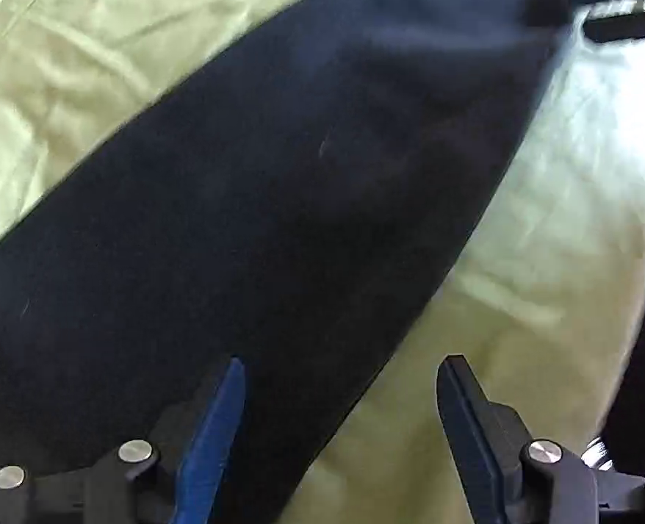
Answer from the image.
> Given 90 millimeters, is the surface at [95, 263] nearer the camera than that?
No.
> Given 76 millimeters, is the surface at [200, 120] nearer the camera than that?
No.
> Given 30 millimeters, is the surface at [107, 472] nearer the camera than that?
No.
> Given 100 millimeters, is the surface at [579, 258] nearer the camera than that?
No.
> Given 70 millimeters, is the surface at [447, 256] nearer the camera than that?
No.
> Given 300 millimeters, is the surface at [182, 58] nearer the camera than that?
Yes.
